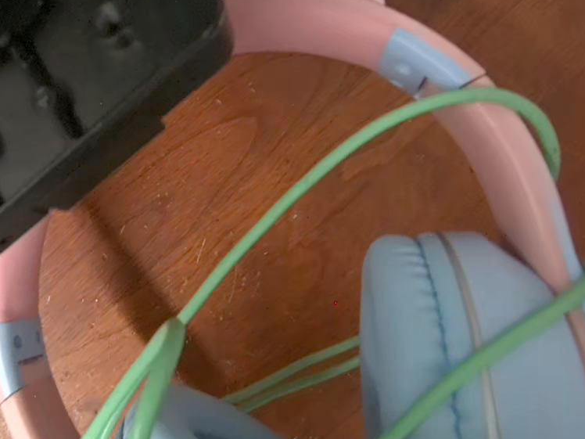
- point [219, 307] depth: 243mm
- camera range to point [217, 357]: 243mm
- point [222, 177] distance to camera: 244mm
